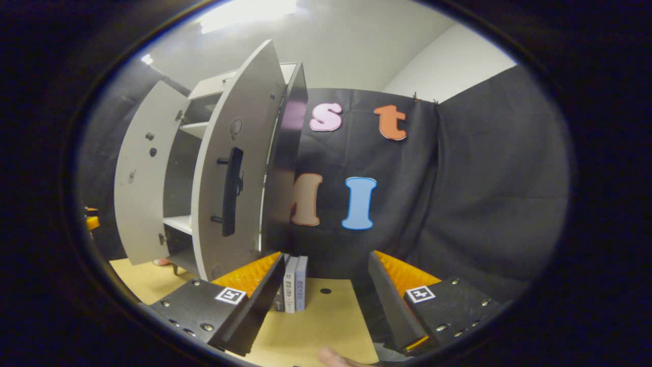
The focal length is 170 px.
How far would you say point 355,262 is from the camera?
2.762 ft

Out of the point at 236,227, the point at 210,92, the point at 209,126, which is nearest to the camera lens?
the point at 209,126

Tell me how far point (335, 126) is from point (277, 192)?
1.936 feet

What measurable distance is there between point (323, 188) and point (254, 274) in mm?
765

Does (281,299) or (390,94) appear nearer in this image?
(281,299)

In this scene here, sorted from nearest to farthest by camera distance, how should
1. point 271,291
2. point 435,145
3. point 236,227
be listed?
1. point 271,291
2. point 236,227
3. point 435,145

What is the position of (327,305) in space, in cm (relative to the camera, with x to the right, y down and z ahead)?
(0.2, 60.8, 55.6)

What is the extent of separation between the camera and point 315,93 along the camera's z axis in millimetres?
888

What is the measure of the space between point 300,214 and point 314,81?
2.060 meters

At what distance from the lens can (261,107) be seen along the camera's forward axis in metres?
0.314

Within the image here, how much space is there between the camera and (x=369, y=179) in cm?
84.4

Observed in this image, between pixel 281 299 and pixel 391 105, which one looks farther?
pixel 391 105

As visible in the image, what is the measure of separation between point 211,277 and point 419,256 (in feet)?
3.317

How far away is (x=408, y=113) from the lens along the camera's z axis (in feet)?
2.755

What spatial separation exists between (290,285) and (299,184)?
555 mm

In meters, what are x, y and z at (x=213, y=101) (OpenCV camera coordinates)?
(-0.509, -0.436, 0.504)

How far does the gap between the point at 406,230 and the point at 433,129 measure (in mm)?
720

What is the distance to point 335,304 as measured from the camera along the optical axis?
568 millimetres

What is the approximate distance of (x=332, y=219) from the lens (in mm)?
853

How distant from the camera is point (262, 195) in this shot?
1.377 feet

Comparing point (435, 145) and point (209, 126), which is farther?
point (435, 145)

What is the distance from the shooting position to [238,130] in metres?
0.245

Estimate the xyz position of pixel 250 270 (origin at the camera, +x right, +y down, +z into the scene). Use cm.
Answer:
(-6.0, 7.5, 10.4)
